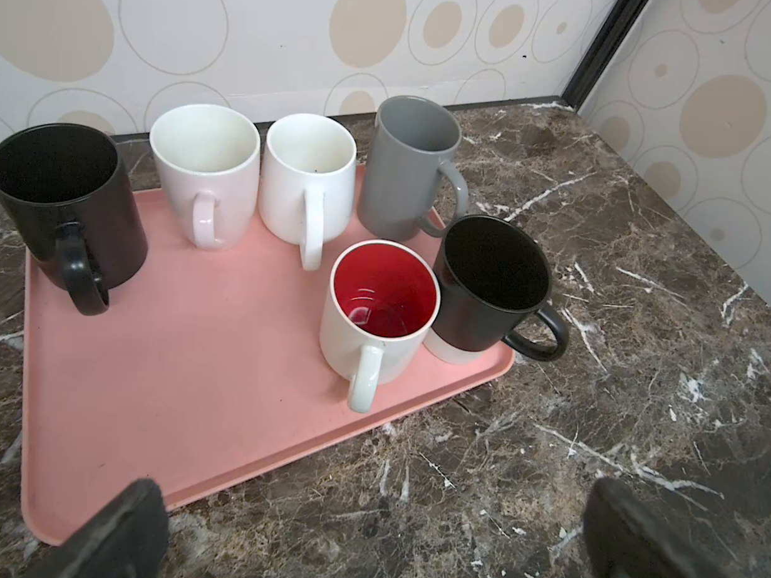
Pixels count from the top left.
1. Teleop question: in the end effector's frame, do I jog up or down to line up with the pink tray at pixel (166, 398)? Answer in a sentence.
Move the gripper down.
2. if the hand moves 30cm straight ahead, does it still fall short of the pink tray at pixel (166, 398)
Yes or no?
No.
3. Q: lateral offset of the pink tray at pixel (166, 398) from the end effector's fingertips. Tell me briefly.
14.9cm left, roughly.
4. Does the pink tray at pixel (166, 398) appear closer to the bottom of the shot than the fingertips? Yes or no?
No.
